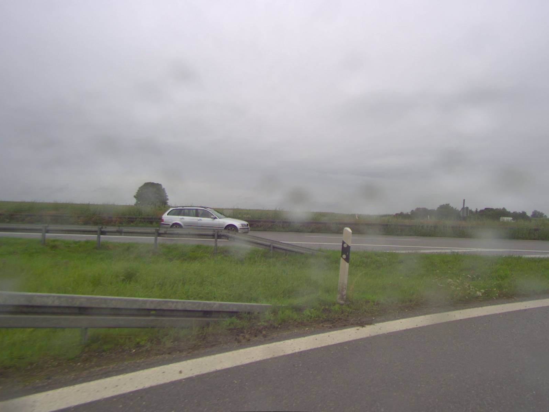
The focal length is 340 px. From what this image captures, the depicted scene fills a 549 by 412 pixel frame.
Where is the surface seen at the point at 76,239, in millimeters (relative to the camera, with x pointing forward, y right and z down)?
(11881, -6988, 1141)

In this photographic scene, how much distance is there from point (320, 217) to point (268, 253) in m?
14.2

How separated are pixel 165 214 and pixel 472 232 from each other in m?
19.0

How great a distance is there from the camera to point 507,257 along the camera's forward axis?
9.98 metres

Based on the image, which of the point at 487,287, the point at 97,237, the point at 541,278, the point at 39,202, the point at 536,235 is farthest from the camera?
the point at 39,202

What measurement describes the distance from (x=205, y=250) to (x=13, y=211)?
22811 mm

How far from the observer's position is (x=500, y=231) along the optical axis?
21.8 metres

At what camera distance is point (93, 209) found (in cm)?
2519

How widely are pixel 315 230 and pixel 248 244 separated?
11.7 meters

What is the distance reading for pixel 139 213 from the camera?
16.7m

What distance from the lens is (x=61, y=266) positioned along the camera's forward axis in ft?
23.9

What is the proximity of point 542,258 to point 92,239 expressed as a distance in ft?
47.4

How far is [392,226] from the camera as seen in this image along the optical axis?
22.6 meters

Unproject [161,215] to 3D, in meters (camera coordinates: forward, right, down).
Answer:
(16.55, -5.54, 0.45)

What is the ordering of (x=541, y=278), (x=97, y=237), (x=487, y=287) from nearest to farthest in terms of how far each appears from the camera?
(x=487, y=287), (x=541, y=278), (x=97, y=237)

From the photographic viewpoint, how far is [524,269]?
9.08 metres

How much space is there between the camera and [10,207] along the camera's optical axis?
2638 cm

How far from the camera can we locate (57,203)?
87.9 feet

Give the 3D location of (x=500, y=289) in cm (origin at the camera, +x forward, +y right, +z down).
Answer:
(602, 404, 143)

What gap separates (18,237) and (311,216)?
17.0m

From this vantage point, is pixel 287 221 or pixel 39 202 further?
pixel 39 202

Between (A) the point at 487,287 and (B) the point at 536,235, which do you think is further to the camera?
(B) the point at 536,235

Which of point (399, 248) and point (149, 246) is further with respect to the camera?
point (399, 248)
